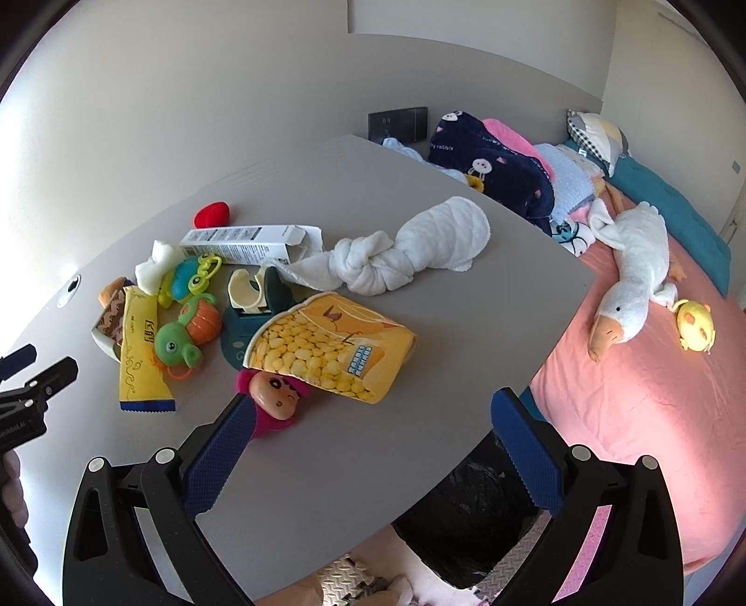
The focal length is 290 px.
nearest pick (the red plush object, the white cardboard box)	The white cardboard box.
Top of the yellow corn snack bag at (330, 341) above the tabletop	5.5 centimetres.
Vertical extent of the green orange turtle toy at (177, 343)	2.9 centimetres.
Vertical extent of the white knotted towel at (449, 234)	4.8 centimetres.
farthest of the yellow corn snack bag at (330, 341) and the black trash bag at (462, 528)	The black trash bag.
